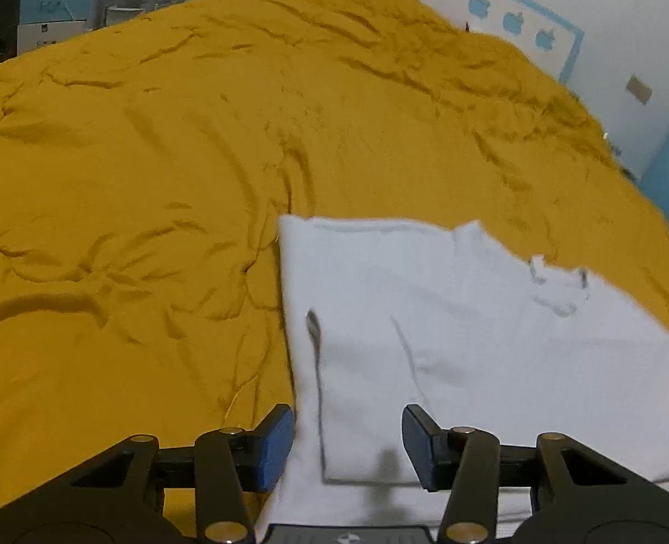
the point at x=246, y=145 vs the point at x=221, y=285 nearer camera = point at x=221, y=285
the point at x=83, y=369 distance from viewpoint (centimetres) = 16.9
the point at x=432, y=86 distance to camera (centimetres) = 96.4
